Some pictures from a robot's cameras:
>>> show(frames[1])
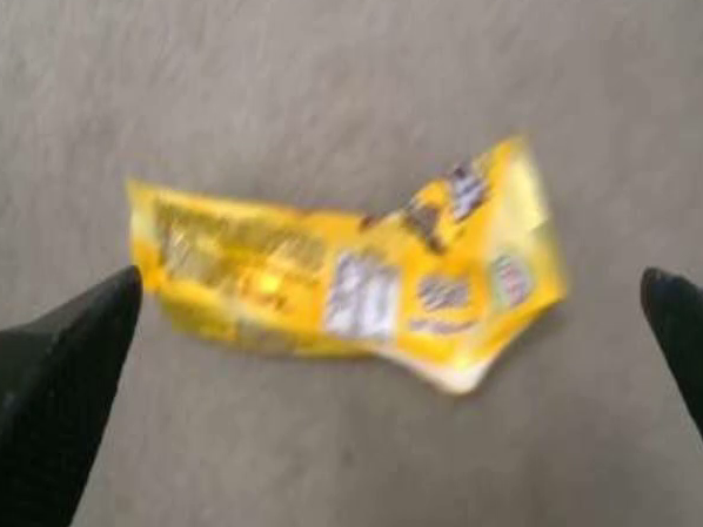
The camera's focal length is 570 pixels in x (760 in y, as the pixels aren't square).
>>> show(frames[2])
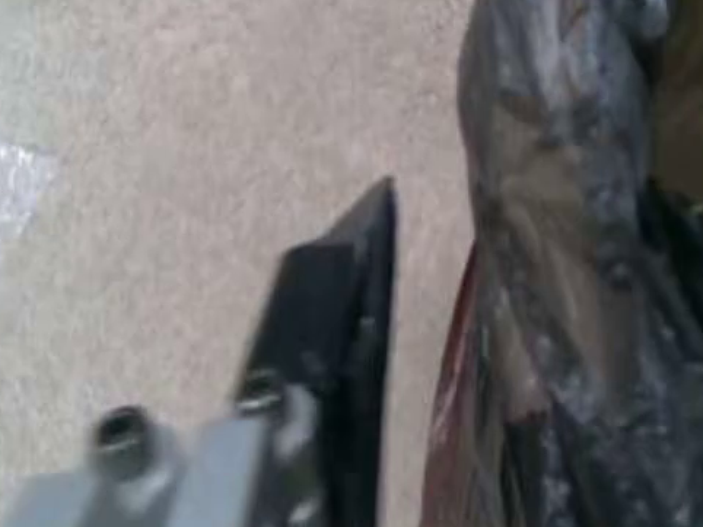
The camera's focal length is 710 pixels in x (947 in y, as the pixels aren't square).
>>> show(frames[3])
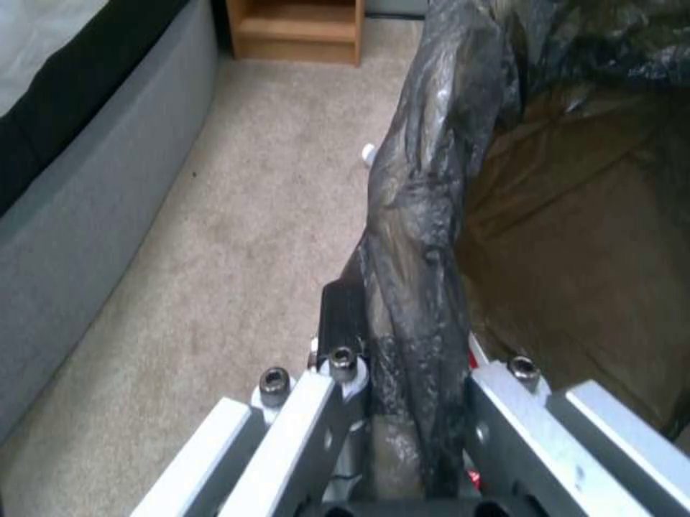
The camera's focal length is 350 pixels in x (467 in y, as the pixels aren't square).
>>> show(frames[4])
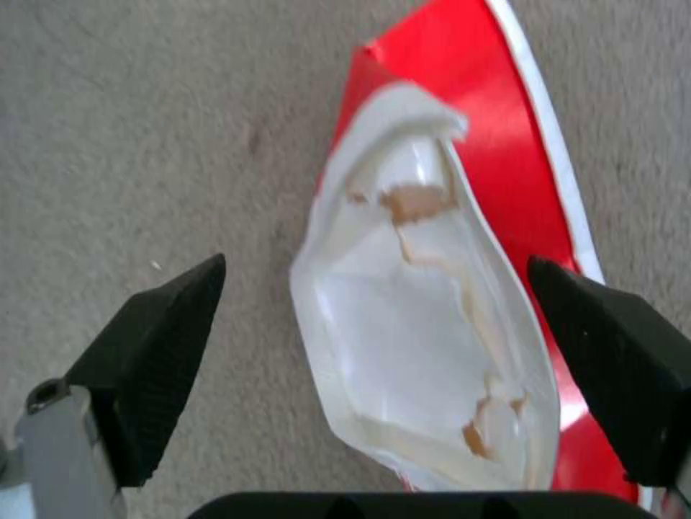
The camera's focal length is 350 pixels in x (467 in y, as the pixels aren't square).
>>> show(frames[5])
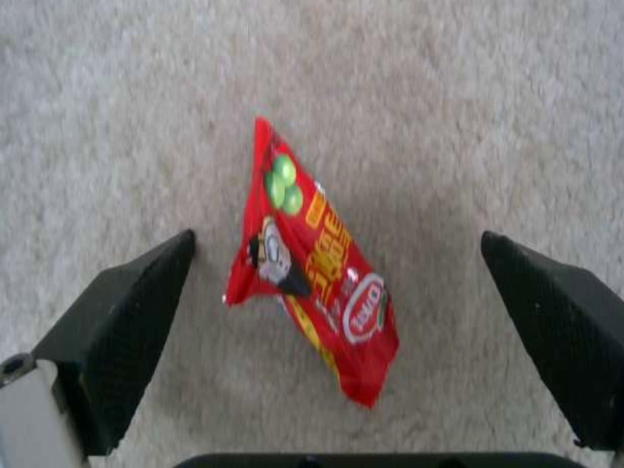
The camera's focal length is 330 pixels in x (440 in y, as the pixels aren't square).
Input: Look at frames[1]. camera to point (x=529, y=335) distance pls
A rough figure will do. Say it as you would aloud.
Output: Twenty-three centimetres
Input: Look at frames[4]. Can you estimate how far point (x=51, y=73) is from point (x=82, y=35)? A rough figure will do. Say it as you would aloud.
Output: Two centimetres
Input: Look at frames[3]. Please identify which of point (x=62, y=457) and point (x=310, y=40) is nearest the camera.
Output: Point (x=62, y=457)
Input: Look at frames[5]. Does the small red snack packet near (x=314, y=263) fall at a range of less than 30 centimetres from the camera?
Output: Yes
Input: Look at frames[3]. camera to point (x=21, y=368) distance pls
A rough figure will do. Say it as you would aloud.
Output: Forty-nine centimetres
